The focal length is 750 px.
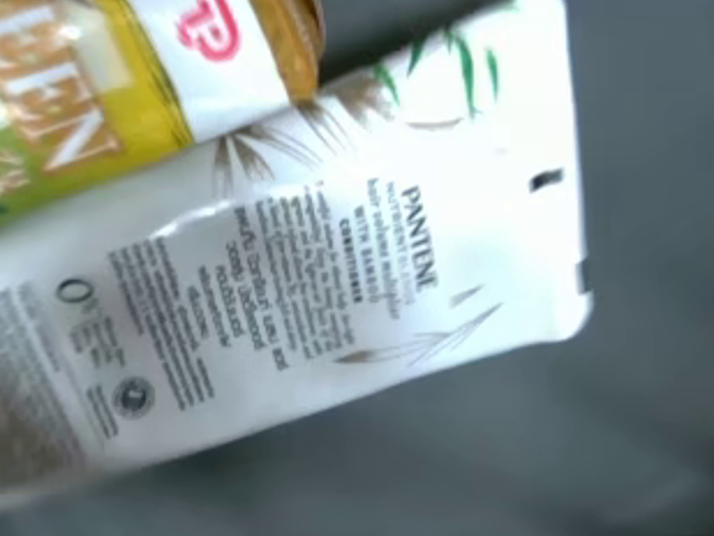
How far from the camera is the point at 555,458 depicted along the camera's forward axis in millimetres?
189

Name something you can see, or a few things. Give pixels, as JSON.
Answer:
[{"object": "white Pantene tube", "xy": [206, 296]}]

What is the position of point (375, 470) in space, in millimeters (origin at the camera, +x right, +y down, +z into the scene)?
(4, 49, 181)

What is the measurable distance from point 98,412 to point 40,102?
0.176 feet

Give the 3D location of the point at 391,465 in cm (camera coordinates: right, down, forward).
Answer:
(0.8, 4.8, 18.1)

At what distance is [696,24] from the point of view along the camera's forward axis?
18.4 centimetres

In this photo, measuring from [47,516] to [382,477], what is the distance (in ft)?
0.265

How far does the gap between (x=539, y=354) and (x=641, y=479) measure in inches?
1.68

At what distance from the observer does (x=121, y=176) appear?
12.5cm

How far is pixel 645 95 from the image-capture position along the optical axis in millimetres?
183

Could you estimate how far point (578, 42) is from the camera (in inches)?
7.03

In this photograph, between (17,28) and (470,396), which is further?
(470,396)

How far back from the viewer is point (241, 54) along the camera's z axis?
12.3 centimetres

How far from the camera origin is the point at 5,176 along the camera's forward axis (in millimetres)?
118

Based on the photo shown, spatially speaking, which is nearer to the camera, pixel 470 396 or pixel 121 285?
pixel 121 285

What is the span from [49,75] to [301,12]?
44mm

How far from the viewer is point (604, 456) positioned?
0.191m

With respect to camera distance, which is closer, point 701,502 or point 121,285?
point 121,285
